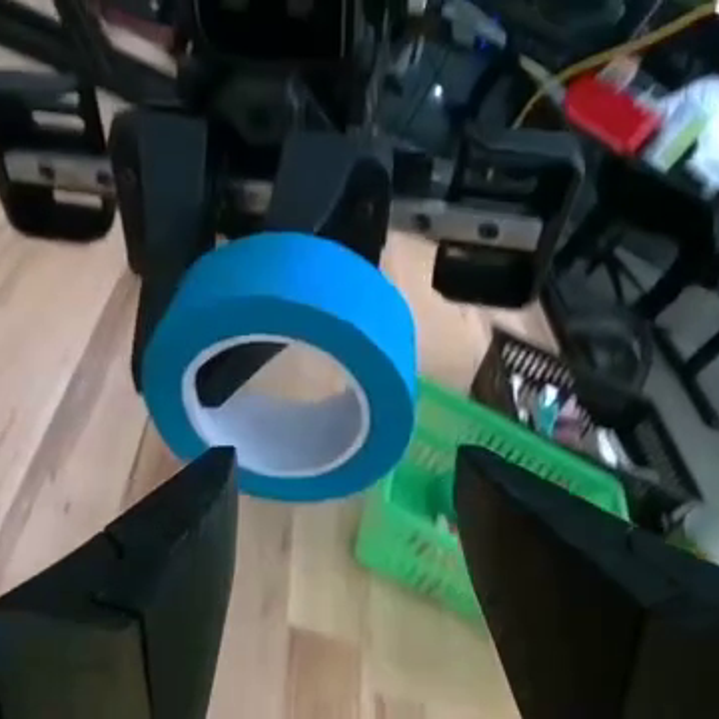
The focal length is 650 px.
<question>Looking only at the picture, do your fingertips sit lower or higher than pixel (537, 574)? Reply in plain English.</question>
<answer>In the picture, the fingertips appear higher than pixel (537, 574).</answer>
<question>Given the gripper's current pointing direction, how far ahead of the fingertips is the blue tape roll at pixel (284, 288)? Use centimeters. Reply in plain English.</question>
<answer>The remaining forward travel before the fingers are even with the blue tape roll at pixel (284, 288) is 2.4 cm.</answer>
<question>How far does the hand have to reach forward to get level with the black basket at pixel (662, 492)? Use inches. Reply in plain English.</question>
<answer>The remaining forward travel before the fingers are even with the black basket at pixel (662, 492) is 10.7 in.</answer>
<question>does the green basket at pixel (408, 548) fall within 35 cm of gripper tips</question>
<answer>Yes</answer>
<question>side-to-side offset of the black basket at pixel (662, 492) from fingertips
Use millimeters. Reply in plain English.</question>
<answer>Lining my fingers up with the black basket at pixel (662, 492) takes a sideways move of 229 mm right.</answer>
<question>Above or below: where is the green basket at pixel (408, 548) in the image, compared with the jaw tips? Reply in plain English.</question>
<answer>The green basket at pixel (408, 548) appears below the jaw tips in the image.</answer>
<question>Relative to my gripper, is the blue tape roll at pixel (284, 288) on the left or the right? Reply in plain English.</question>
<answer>The lateral correction needed for the blue tape roll at pixel (284, 288) is to the left.</answer>
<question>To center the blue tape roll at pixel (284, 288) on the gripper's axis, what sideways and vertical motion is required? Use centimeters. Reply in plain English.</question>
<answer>Aligning the claw with the blue tape roll at pixel (284, 288) in the gripper frame takes 1.3 cm left and 2.5 cm up.</answer>
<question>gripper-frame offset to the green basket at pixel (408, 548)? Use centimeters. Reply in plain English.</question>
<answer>In the gripper's own frame, the offset from the fingertips to the green basket at pixel (408, 548) is 4.2 cm right, 13.6 cm down and 16.2 cm forward.</answer>
